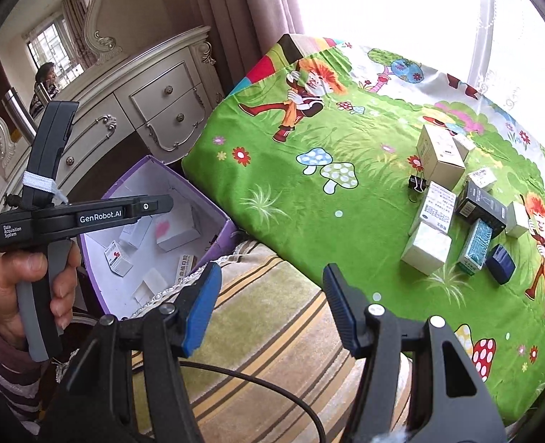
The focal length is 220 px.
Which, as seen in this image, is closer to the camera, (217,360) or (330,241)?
(217,360)

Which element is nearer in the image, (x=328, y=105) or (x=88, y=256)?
(x=88, y=256)

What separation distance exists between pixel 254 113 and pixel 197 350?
37.7 centimetres

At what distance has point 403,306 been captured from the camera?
195 millimetres

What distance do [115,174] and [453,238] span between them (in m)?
0.85

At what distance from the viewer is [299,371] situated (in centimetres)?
13.2

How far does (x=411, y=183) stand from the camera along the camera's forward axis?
0.834ft

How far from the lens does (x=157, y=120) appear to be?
562mm

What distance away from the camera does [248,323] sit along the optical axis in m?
0.16

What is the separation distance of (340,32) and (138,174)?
0.74 meters

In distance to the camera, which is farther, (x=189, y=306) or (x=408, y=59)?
(x=408, y=59)

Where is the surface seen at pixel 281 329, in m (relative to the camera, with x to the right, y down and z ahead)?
(0.007, 0.085, 0.159)

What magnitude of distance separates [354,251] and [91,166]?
0.72 m

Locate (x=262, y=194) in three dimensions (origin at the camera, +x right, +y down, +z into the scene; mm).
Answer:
(-14, -38, 303)

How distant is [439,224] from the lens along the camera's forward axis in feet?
0.63

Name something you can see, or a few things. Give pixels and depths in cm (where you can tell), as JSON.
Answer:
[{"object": "purple box", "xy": [230, 233], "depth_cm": 28.9}, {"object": "black cable", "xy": [269, 384]}, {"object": "black binder clip", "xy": [417, 185], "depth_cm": 24.6}, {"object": "green cartoon cloth", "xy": [287, 219], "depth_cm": 27.4}, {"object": "person", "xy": [46, 80]}, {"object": "striped cushion", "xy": [269, 344], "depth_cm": 14.7}]

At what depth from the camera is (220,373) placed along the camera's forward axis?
12.5 cm

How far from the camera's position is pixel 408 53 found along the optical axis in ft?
1.37
